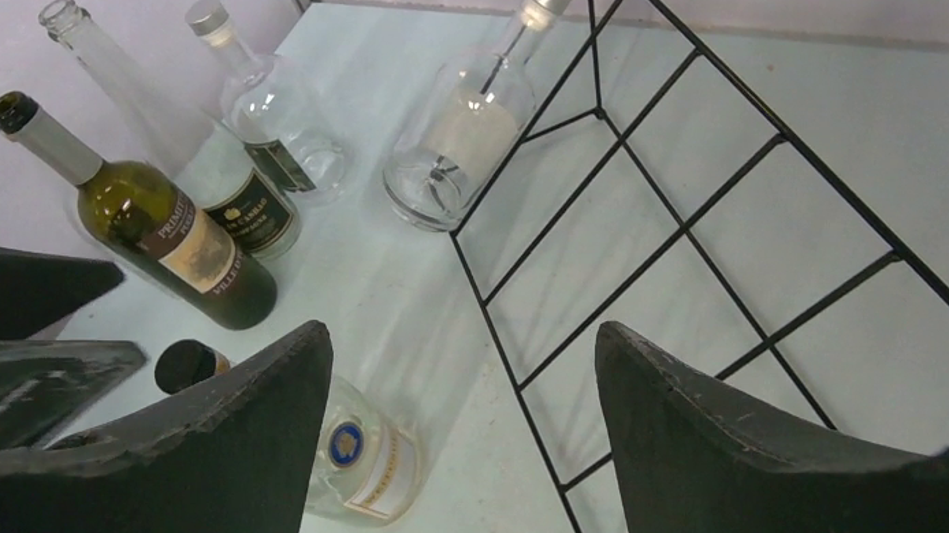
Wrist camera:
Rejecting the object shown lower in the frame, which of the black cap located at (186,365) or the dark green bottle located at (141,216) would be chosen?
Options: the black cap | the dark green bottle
the dark green bottle
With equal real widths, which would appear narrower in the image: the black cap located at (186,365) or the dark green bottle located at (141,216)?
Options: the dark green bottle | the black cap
the dark green bottle
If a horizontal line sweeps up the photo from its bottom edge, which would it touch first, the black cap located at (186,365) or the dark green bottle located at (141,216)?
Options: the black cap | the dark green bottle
the black cap
